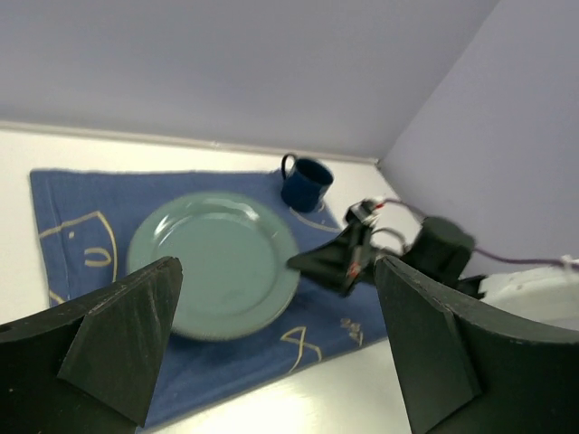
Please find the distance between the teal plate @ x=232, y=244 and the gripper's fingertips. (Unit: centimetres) Roughly 36.6 cm
